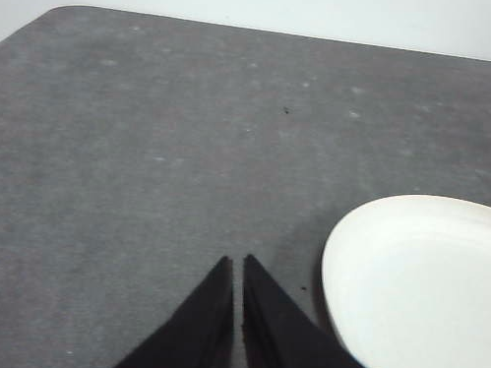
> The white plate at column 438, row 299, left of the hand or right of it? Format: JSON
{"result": "right"}
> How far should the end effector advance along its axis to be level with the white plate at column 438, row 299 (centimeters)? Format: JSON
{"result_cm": 13}
